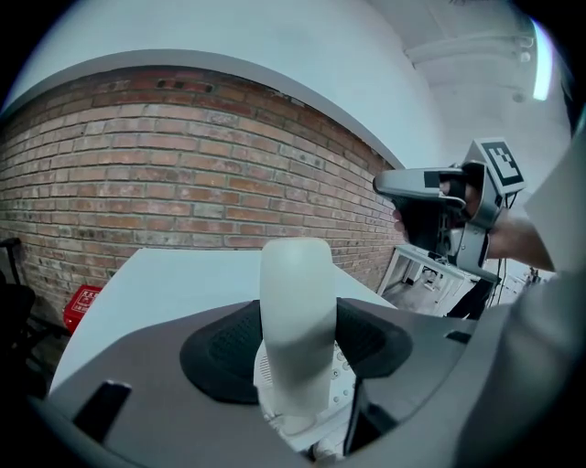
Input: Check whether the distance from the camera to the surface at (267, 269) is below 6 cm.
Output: nope
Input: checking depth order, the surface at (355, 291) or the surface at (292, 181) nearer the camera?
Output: Of the surface at (355, 291) and the surface at (292, 181), the lower depth value goes to the surface at (355, 291).
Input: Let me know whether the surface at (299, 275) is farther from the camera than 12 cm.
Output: nope
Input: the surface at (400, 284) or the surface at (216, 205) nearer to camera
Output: Comparing the surface at (400, 284) and the surface at (216, 205), the smaller distance from the camera belongs to the surface at (216, 205).
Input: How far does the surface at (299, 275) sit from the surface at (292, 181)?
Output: Measured point to point, the surface at (292, 181) and the surface at (299, 275) are 56.9 cm apart.
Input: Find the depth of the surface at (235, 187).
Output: The range from the camera to the surface at (235, 187) is 48.9 cm.
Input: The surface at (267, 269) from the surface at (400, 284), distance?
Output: The straight-line distance between the surface at (267, 269) and the surface at (400, 284) is 279.6 cm.
